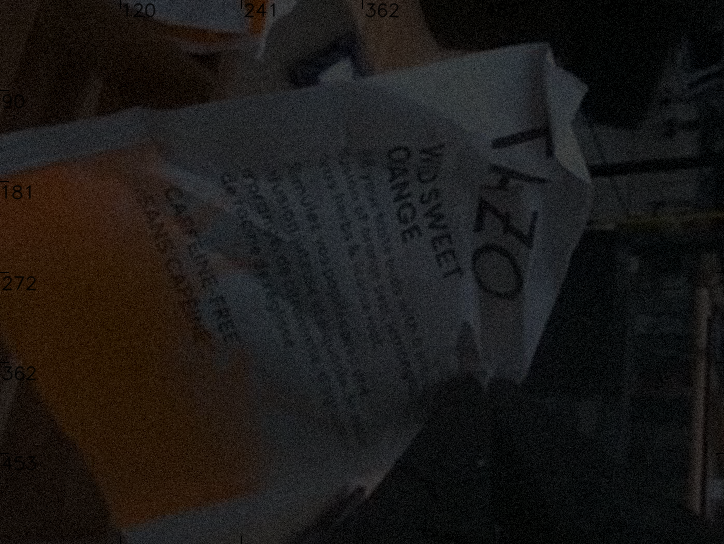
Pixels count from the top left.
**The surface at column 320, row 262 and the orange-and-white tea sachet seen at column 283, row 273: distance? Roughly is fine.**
~6 mm

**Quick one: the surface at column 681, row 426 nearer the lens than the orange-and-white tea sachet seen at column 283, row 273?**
nope

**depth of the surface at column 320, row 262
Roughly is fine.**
~102 mm

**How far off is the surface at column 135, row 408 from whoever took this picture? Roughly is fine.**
~110 mm

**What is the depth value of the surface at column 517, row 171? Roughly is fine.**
~100 mm

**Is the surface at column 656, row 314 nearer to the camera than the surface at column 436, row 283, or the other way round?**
the surface at column 436, row 283

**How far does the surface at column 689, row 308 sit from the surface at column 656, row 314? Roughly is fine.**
~162 mm

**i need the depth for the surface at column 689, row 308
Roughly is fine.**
~2632 mm

